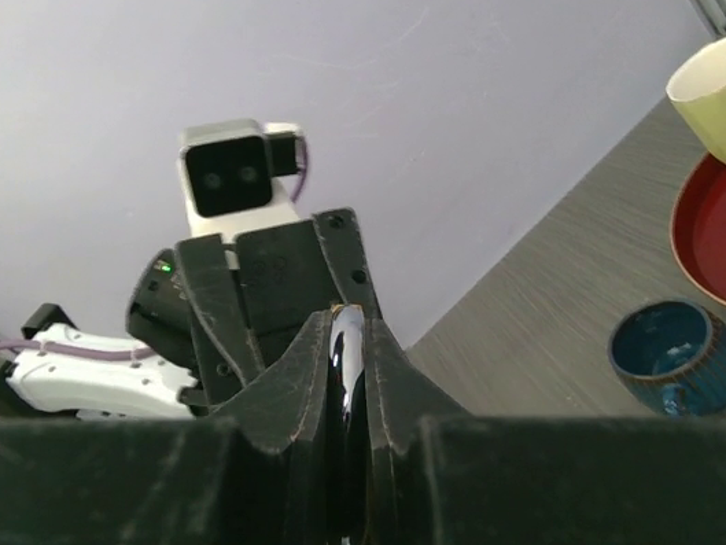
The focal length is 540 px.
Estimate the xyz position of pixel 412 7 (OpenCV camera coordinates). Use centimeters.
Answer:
(6.3, -33.9, 68.1)

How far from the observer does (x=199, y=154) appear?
25.8 centimetres

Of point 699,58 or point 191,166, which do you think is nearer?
point 191,166

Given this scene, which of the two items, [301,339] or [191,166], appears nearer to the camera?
[301,339]

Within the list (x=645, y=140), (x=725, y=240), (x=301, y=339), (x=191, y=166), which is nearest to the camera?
(x=301, y=339)

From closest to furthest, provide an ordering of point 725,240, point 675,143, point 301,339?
point 301,339 → point 725,240 → point 675,143

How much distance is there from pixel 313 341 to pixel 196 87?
63.9cm

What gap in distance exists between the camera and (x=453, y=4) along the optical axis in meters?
0.687

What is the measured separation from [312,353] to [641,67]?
82.0 centimetres

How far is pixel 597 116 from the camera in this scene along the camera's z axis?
77.0cm

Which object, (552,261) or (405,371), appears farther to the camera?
(552,261)

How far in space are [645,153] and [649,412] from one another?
364mm

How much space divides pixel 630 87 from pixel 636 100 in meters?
0.022

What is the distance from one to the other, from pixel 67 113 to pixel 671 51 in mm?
819

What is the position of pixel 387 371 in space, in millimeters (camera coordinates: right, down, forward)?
(5, 19, 101)

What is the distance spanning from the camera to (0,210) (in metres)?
0.690

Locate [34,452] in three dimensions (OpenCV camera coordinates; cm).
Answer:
(-2.0, 1.1, 3.2)

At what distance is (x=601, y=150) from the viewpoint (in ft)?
2.595

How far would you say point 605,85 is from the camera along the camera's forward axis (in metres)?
0.757

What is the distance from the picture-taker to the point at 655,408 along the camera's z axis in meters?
0.408

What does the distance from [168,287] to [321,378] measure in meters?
0.248

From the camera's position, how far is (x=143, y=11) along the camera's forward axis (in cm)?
63.4

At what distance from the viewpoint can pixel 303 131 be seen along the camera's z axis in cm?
71.4
